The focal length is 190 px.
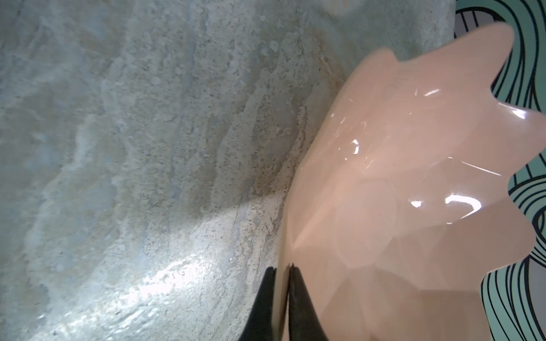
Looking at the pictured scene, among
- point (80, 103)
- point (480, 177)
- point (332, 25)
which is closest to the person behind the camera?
point (80, 103)

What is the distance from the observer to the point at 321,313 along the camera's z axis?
0.152 m

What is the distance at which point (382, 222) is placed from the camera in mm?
186

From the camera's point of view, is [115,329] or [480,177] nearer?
[115,329]

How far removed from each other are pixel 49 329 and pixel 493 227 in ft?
1.089

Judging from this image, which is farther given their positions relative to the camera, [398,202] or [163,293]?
[398,202]

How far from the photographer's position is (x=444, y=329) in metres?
0.174

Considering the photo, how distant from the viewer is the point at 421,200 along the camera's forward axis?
19.4cm

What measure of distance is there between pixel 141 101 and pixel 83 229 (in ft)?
0.218

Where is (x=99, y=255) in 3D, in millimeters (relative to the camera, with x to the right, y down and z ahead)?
(-93, 42, 100)

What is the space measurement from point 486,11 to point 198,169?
33.4 centimetres

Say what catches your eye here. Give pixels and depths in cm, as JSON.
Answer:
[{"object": "fruit bowl", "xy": [413, 192], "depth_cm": 19.0}]

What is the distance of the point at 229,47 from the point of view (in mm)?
110

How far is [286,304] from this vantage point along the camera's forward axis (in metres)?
0.077

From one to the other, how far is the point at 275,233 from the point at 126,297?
0.311 feet

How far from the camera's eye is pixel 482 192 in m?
0.181

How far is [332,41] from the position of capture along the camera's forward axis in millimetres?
136

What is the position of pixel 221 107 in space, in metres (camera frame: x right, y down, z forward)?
(-0.033, -0.034, 0.113)
